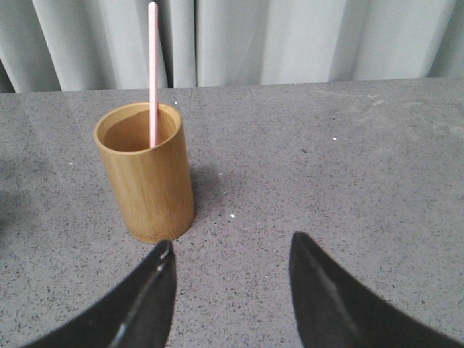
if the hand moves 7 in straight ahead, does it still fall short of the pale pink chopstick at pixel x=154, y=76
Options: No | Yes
Yes
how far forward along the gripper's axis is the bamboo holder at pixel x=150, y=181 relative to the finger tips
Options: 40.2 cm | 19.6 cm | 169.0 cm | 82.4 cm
19.6 cm
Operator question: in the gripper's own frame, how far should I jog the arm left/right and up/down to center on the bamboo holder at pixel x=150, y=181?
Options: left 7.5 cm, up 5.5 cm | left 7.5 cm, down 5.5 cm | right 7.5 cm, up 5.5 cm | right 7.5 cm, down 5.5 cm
left 7.5 cm, down 5.5 cm
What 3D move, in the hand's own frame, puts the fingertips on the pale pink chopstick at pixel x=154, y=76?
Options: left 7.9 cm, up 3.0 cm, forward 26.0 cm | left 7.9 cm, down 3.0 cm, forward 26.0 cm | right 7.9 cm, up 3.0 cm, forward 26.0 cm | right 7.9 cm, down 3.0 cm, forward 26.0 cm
left 7.9 cm, up 3.0 cm, forward 26.0 cm
